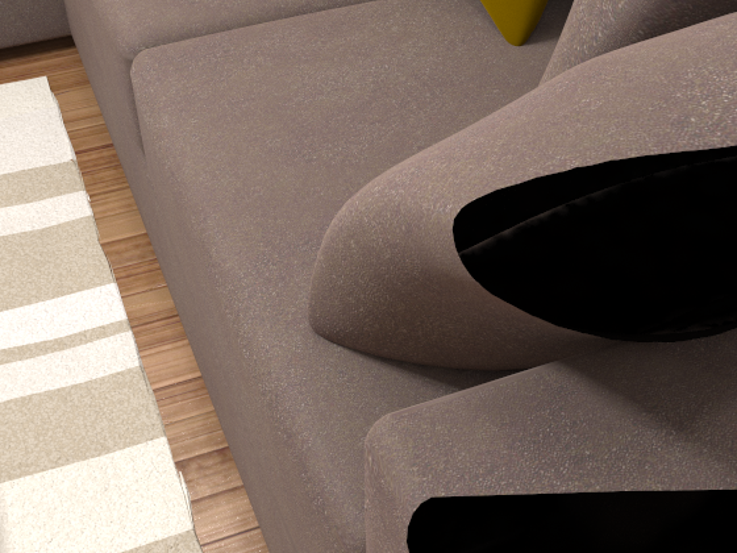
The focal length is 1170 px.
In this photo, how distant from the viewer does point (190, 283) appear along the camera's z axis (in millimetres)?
1671

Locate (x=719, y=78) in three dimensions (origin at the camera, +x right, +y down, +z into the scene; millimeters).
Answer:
(283, -160, 932)

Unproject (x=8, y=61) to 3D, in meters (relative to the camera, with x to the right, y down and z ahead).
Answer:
(-0.88, -0.53, 2.87)

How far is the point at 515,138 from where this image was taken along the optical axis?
3.10 feet

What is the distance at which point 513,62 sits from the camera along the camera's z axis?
169 centimetres

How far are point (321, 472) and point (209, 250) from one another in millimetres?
390

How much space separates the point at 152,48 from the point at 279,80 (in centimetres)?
24

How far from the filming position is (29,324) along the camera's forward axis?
7.02 feet

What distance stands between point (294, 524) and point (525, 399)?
466 mm

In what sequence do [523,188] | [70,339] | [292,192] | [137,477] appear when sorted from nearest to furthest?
[523,188], [292,192], [137,477], [70,339]

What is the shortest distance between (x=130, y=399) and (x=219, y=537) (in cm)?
33

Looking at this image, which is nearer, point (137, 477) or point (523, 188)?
point (523, 188)

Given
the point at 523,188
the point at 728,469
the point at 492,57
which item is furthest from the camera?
the point at 492,57

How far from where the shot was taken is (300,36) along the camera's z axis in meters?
1.80

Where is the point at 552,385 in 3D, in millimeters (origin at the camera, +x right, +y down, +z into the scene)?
(150, 89, 951)

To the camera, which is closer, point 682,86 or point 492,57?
point 682,86

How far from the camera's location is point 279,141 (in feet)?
5.16

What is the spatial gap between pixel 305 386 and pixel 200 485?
0.67 m

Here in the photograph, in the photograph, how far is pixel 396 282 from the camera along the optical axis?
106 centimetres

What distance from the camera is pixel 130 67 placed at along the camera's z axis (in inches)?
73.2

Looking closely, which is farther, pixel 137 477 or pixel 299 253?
pixel 137 477

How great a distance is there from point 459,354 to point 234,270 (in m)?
0.35

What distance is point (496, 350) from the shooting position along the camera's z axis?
112 cm
